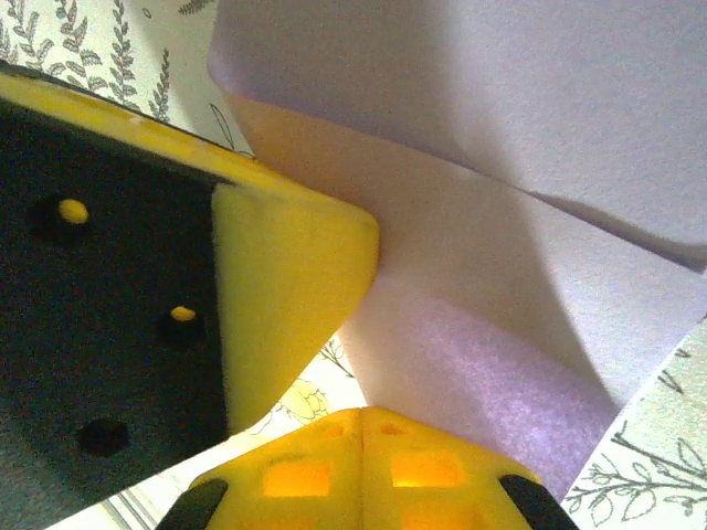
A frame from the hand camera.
> Camera-to-spot at (156, 360) range, in inches? Tell me briefly.
Roughly 2.1 inches from the viewpoint.
> distance from camera to the spot at (634, 395), in inches? Tell me briefly.
The spot at (634, 395) sits about 2.6 inches away.
> How far does the spot at (451, 105) lie from the point of view of this shot, in inches? Tell me briefly.
Somewhere near 2.7 inches.
> Checking: how far is the spot at (323, 167) from my camera right now, in inches? Tell me briefly.
3.4 inches or so.
> Does the spot at (420, 293) or the spot at (672, 345) sit farther from the camera? Tell me briefly.
It would be the spot at (420, 293).
> The spot at (348, 182) — depth, in inches? Tell me briefly.
It's 3.3 inches away.
